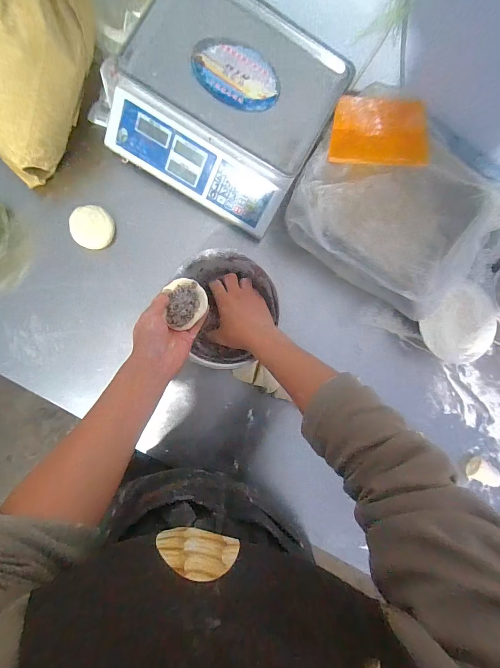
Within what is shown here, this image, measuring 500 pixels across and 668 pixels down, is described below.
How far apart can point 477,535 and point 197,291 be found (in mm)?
430

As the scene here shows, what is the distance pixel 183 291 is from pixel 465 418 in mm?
668

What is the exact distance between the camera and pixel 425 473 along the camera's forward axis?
0.980 ft

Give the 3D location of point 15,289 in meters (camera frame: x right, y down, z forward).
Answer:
(-0.442, -0.084, 0.613)

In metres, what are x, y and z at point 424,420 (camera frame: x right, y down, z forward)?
(0.382, 0.190, 0.710)

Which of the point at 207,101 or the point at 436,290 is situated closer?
the point at 207,101

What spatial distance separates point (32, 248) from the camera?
0.613 meters

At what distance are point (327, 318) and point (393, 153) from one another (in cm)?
32.4

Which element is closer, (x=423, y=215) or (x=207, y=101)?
(x=207, y=101)

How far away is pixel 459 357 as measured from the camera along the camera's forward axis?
66.5cm

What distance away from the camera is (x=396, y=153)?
1.932 feet

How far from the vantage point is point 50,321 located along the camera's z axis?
0.611m

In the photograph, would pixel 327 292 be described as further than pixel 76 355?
Yes

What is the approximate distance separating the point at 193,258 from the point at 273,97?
31.3 cm

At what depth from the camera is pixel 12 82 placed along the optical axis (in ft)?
1.498

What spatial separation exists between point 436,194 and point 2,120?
0.726 meters

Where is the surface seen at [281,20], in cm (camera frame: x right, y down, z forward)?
(5.5, -55.0, 56.9)

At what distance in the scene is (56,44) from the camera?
1.493 feet

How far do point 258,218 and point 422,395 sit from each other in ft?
1.691

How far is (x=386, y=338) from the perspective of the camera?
69.6 cm

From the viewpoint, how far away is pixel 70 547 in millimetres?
317
